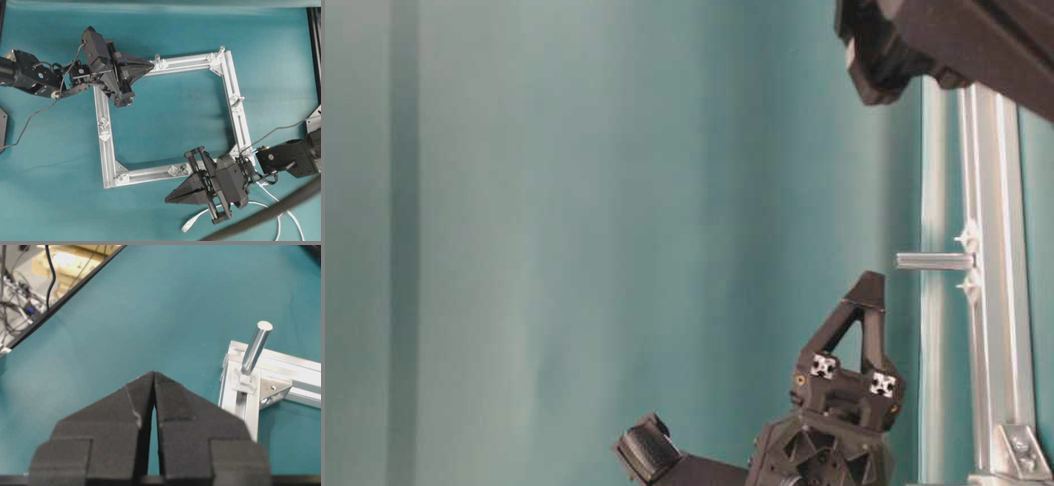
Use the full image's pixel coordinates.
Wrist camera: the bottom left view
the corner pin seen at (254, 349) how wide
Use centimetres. Around 1.2 centimetres
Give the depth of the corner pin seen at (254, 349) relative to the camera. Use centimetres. Around 25.9 centimetres
